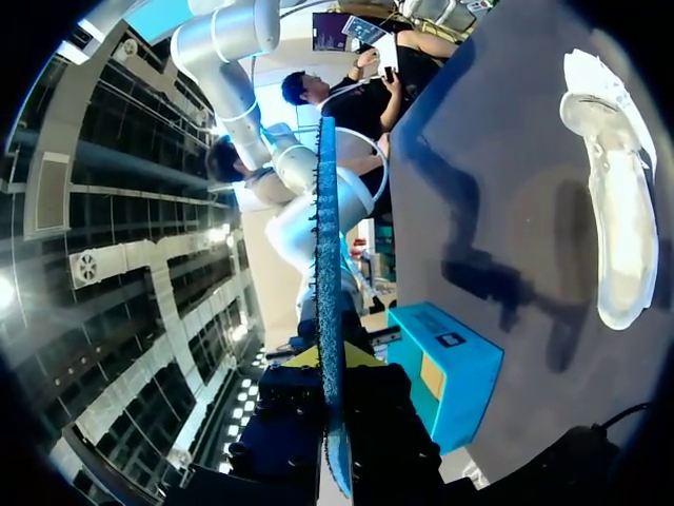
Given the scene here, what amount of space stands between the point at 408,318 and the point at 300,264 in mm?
351

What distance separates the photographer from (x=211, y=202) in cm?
509.7

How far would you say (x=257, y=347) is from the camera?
20.008 feet

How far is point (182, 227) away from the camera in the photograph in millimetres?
4064

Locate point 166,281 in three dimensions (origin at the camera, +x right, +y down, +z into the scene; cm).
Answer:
(-334.1, 47.8, 349.2)

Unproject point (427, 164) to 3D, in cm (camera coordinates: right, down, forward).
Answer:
(26.8, -27.1, 57.1)

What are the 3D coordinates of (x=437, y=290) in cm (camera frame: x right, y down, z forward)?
(29.8, 9.4, 59.5)

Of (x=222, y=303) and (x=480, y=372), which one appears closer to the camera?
(x=480, y=372)

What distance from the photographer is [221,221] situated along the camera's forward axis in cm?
557.4

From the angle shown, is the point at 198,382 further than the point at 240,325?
No

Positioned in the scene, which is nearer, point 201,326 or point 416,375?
point 416,375

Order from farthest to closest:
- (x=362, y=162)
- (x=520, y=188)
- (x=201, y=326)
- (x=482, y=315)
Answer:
(x=201, y=326) > (x=362, y=162) > (x=482, y=315) > (x=520, y=188)

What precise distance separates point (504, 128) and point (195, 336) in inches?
216.82

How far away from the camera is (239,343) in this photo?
5.857 meters

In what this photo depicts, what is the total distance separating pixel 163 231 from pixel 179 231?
470 mm

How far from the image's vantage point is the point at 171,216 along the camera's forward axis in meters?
3.701

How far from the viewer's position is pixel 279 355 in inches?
7.75

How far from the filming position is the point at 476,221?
395 millimetres

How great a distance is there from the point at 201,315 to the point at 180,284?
0.962 m

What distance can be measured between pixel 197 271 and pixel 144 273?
62.45 inches

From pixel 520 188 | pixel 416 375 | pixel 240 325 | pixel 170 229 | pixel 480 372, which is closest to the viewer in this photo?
pixel 520 188

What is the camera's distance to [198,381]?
378.3 centimetres

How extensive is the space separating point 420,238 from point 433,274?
0.434ft
